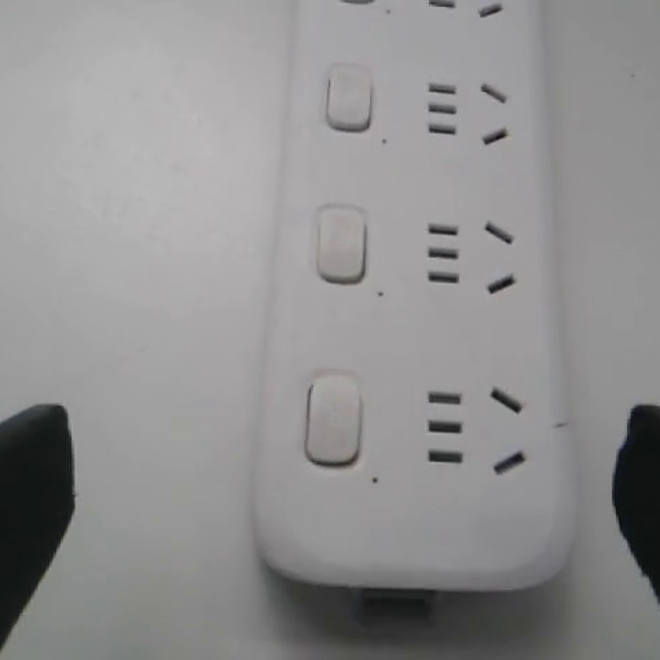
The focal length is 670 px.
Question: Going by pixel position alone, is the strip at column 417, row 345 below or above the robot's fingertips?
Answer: Above.

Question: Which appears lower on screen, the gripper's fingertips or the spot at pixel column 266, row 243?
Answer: The gripper's fingertips.

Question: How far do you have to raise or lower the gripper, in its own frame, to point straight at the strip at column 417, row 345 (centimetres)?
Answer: 0.7 cm up.

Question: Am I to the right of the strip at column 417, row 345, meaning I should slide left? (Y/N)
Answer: N.

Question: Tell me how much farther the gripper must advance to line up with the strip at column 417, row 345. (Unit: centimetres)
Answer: 4.1 cm.

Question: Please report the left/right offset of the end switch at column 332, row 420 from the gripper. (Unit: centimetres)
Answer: 0.5 cm to the left.

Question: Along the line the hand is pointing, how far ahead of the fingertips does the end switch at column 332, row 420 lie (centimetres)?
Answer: 2.7 cm.

